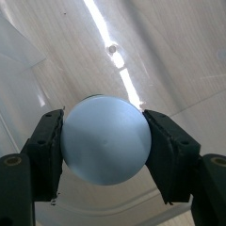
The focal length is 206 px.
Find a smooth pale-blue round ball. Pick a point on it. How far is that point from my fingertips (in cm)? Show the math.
Where the fingertips would meet: at (101, 124), depth ≈ 11.2 cm
Smooth pale-blue round ball: at (104, 139), depth ≈ 8.4 cm
Ahead = object depth - fingertip depth = 8.4 - 11.2 = -2.8 cm
Right of the fingertips ≈ -0.1 cm
Down from the fingertips ≈ 0.4 cm
Total distance = √(ahead² + right² + down²) = √((-2.8)² + (-0.1)² + 0.4²) = 2.8 cm
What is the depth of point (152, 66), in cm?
17.0
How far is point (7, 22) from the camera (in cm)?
16.9
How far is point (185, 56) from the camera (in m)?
0.169
